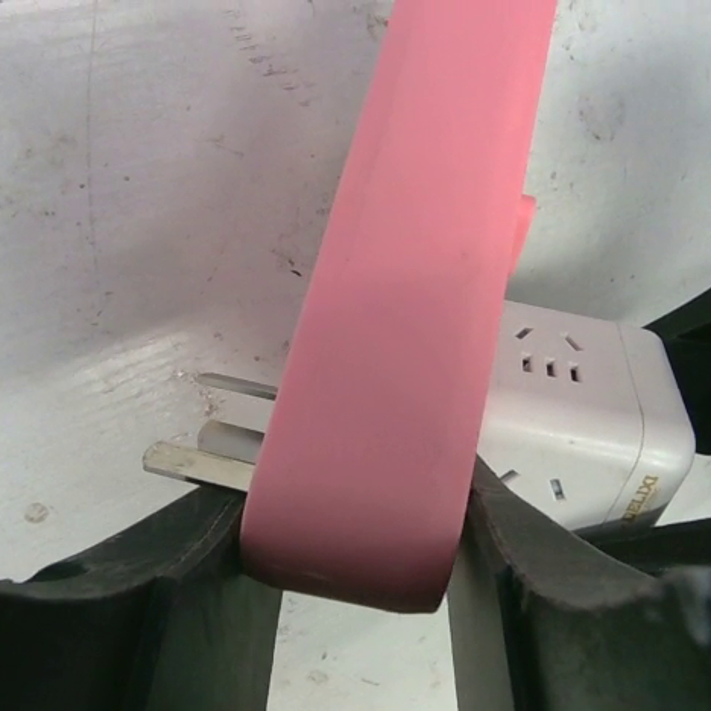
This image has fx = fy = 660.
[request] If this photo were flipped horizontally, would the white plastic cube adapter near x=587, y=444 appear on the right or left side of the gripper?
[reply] left
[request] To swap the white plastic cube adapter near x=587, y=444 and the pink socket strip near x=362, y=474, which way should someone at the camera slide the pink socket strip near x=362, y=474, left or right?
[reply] right
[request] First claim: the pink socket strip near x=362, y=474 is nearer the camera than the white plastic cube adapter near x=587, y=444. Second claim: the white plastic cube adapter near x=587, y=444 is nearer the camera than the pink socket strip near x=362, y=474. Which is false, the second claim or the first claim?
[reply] the second claim
